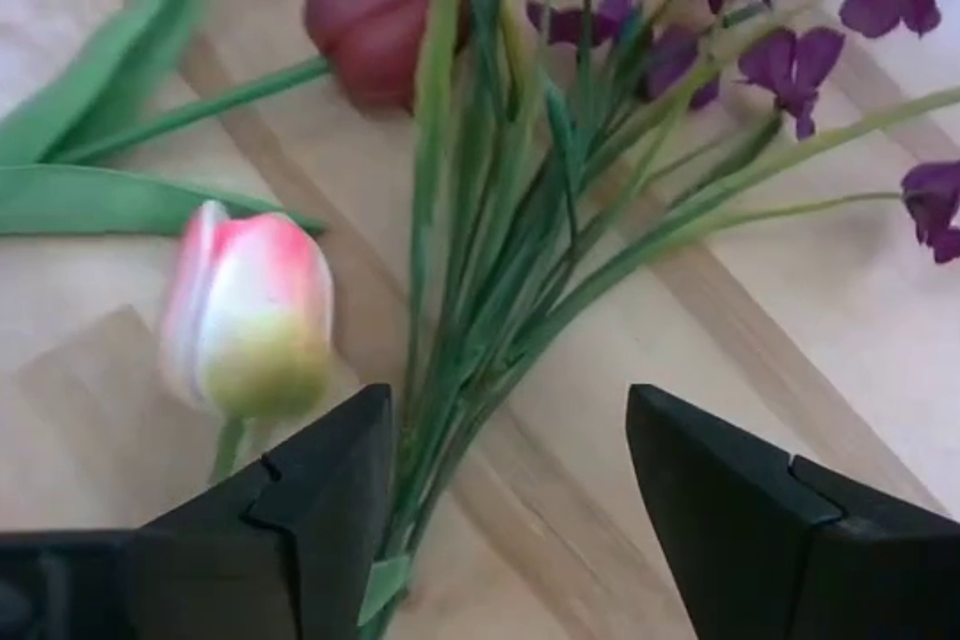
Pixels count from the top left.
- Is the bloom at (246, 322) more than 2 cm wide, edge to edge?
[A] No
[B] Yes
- B
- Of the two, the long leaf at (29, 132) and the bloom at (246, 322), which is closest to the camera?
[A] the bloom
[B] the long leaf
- A
